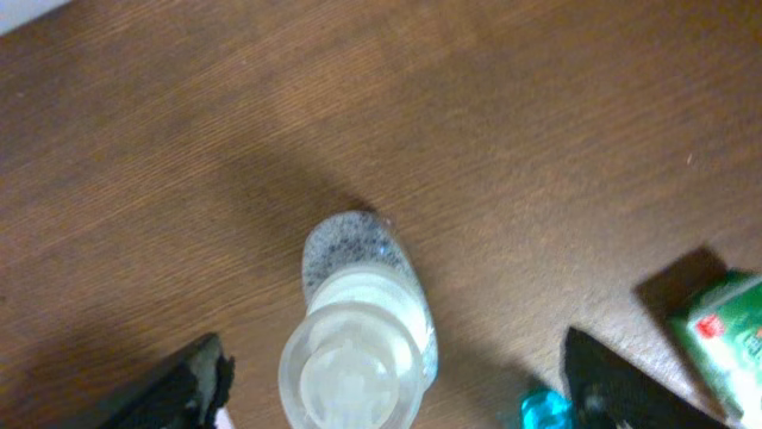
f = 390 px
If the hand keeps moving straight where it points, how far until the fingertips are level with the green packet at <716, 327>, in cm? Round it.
10 cm
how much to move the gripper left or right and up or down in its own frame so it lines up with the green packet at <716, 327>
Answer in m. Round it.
Right 0.19 m / down 0.08 m
